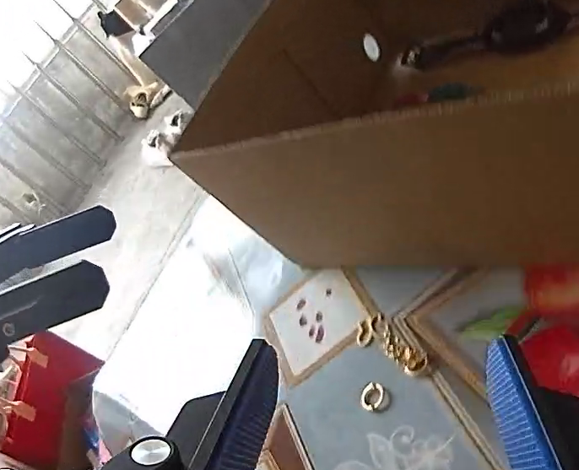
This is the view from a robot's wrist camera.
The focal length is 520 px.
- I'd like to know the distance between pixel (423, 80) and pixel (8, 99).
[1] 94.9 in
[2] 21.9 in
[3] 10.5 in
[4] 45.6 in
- [1]
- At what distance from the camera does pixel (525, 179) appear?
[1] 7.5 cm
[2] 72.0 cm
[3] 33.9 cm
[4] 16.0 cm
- [4]
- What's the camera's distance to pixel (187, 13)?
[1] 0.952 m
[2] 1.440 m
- [2]
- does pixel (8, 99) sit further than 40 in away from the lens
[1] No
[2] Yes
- [2]
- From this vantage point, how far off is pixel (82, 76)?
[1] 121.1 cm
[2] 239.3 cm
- [2]
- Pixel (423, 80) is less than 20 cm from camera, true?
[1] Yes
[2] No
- [2]
